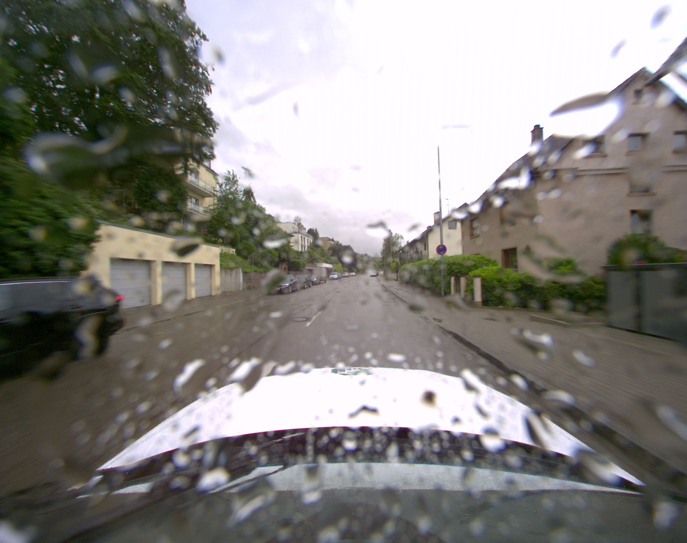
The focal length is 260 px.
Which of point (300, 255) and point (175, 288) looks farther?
point (300, 255)

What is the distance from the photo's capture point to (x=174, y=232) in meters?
25.0

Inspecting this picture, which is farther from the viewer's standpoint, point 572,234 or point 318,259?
point 318,259

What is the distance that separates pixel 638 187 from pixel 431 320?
14696 mm

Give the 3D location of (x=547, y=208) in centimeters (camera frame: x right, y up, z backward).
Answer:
(1025, 313, -1323)

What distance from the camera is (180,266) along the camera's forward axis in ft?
52.0

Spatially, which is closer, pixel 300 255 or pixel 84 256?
pixel 84 256

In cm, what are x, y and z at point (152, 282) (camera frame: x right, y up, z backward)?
(-1015, -66, -1334)

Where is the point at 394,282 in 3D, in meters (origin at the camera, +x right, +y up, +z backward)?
(5.05, -1.38, -28.20)

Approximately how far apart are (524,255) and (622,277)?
1015 centimetres

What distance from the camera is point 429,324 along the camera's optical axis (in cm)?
718

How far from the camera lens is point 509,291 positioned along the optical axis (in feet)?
34.4

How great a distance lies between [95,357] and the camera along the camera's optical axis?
5.31 m

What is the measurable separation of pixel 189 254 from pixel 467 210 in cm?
2084

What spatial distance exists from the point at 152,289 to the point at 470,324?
1492cm

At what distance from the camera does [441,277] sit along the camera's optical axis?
14638 mm

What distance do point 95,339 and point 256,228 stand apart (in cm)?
3545

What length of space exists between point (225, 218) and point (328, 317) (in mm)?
23798

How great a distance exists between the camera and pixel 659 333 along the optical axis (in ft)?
15.6

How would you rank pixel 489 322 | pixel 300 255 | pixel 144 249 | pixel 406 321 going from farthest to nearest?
pixel 300 255 > pixel 144 249 > pixel 406 321 > pixel 489 322

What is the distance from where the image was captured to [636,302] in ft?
17.1

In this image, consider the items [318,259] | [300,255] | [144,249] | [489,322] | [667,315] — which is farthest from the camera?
[300,255]

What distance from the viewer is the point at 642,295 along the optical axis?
503 cm
